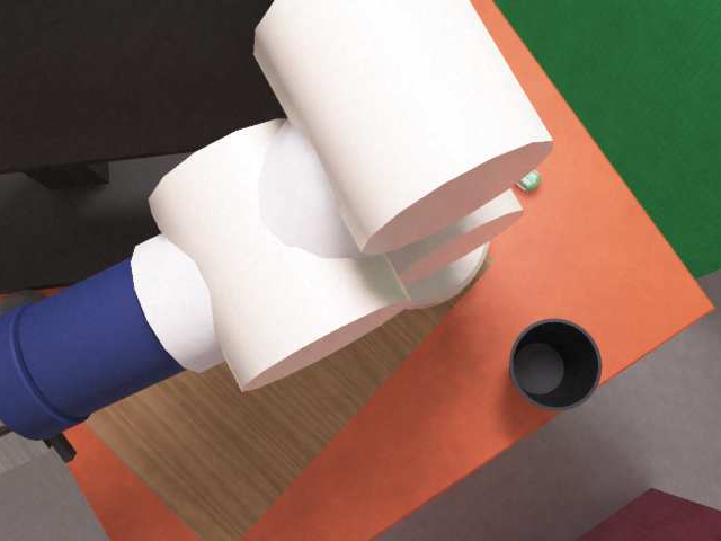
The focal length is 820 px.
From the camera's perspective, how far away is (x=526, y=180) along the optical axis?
739mm

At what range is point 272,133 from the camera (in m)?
0.430

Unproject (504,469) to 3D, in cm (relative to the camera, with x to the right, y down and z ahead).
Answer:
(25.9, 35.8, 146.5)

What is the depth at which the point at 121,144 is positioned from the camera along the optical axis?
63.8 centimetres

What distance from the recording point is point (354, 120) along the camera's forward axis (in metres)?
0.360

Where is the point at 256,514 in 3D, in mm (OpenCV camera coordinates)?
(-91, 214, 721)

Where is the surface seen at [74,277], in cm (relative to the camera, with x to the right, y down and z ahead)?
(-26.0, 0.7, 75.2)

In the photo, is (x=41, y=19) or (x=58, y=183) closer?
(x=41, y=19)

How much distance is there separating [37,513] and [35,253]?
2.976ft

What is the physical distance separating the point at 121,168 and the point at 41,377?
35.5cm

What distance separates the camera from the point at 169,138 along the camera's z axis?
634mm

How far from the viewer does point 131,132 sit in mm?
614

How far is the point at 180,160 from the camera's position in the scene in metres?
0.766

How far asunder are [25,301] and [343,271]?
0.404 metres

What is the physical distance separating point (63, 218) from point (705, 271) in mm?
936

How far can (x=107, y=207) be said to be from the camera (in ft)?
2.498

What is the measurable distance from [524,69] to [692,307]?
10.66 inches

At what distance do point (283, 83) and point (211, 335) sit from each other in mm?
140

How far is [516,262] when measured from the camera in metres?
0.747
